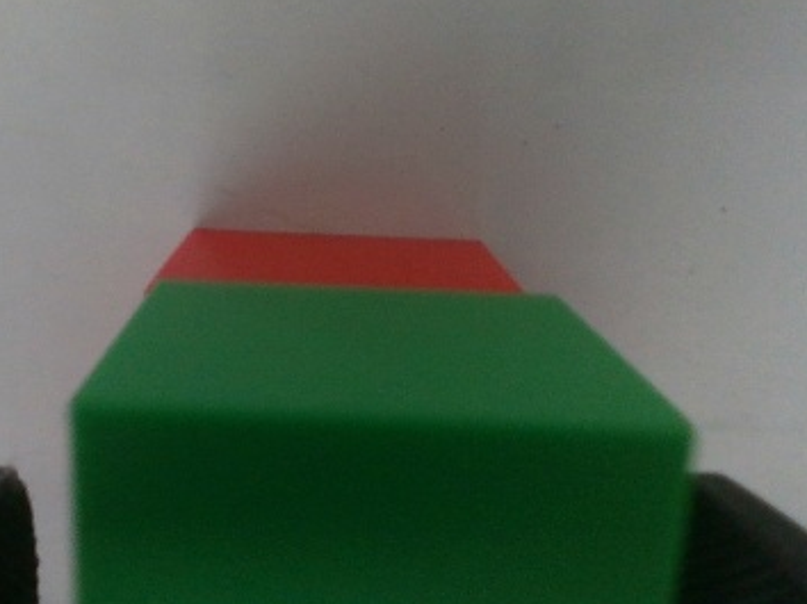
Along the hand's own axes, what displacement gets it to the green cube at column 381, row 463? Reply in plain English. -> Travel 0.2 centimeters right, 2.0 centimeters up and 1.6 centimeters back.
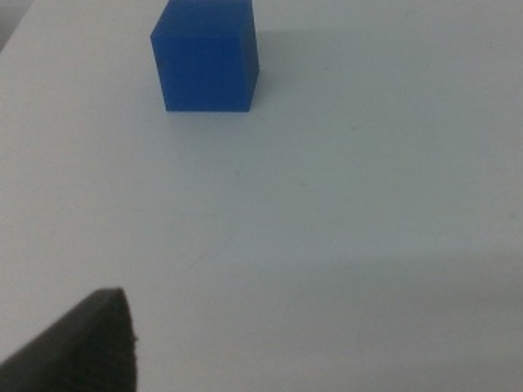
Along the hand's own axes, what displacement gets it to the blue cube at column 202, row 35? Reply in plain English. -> Travel 6.9 centimeters left, 0.1 centimeters up and 26.2 centimeters forward.
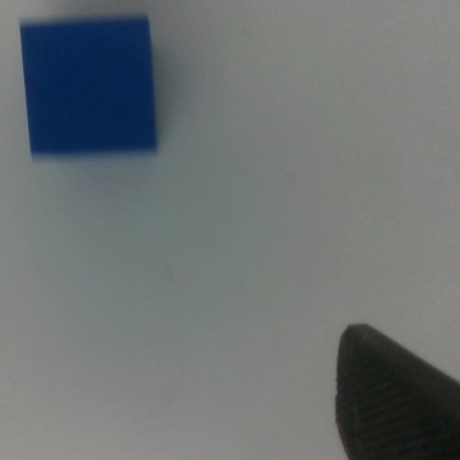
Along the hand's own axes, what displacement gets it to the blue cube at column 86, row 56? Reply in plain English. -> Travel 2.6 centimeters left, 5.5 centimeters up and 12.7 centimeters forward.
